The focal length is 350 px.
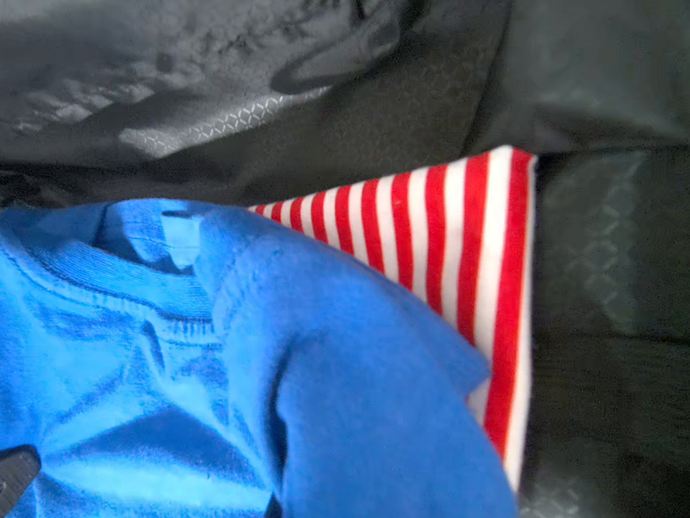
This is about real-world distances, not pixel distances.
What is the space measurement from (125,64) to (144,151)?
0.196ft

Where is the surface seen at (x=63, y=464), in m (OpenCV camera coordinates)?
(-0.129, 0.088, 0.135)

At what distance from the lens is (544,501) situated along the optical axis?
82 millimetres

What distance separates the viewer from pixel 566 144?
7.8 centimetres

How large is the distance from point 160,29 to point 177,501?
14.9 cm

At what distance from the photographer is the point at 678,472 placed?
0.065 meters

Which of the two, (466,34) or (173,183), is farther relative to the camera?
(173,183)

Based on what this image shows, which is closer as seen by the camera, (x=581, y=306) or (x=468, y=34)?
(x=581, y=306)

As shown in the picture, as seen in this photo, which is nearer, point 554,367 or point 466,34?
point 554,367

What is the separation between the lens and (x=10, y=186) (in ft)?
0.623

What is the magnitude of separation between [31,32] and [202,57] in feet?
0.158

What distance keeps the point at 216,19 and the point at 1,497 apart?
213mm

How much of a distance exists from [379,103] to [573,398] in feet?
0.336

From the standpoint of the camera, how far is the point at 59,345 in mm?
133

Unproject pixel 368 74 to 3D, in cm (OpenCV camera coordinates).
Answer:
(0.7, -5.9, 13.0)

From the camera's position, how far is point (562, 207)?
0.082 meters

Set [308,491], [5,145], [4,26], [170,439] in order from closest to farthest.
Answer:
[308,491]
[4,26]
[170,439]
[5,145]

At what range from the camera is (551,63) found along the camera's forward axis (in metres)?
0.076

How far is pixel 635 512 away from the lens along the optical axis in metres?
0.070

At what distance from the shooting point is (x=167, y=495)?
117 millimetres

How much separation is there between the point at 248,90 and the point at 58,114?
77mm

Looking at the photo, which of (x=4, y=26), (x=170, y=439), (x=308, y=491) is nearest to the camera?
(x=308, y=491)

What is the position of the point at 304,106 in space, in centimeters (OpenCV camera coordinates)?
(-1.8, -5.7, 14.7)
